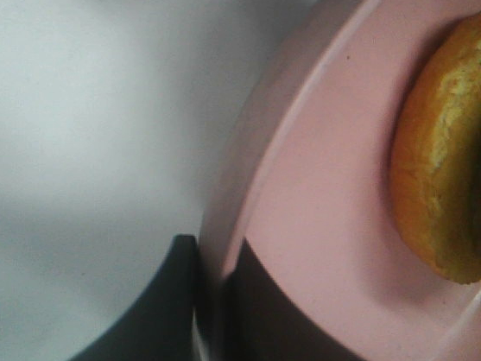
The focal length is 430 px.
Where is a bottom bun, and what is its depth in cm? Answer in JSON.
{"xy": [443, 169], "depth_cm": 13.9}
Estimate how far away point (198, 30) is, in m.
0.210
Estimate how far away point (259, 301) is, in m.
0.083
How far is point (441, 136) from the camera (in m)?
0.137
